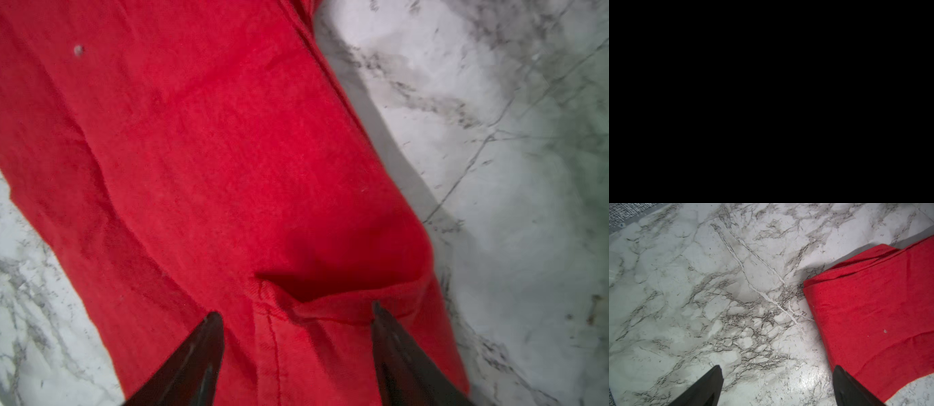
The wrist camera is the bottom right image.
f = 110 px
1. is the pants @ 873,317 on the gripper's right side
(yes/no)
Yes
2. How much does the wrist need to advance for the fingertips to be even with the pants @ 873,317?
Approximately 12.7 cm
